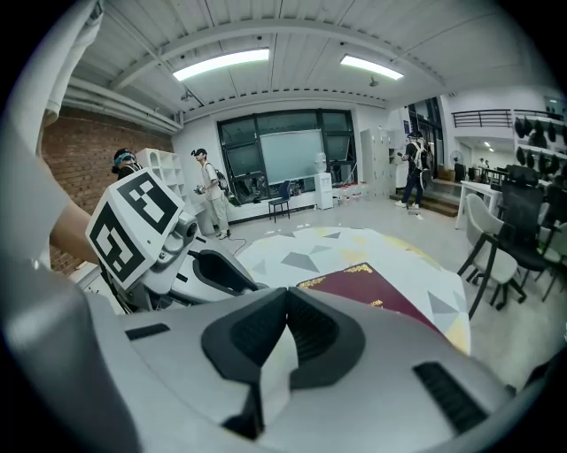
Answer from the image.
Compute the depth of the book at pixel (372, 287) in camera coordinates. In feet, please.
0.6
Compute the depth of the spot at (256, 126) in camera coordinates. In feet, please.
9.2
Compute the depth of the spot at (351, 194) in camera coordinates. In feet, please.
10.4
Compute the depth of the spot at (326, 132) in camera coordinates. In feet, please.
10.1
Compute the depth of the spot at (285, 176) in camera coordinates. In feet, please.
11.1
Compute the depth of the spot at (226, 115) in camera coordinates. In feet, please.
8.0
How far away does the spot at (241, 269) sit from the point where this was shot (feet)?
0.5
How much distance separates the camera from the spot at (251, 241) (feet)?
7.1
